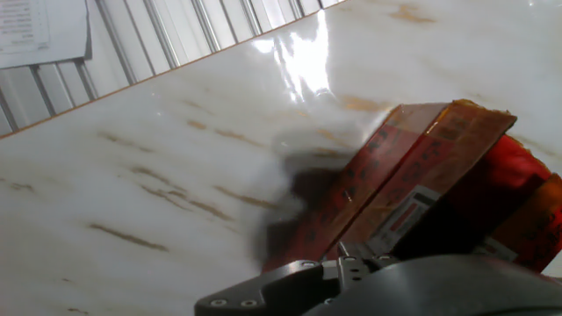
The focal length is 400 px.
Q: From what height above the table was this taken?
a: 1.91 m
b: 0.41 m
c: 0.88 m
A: b
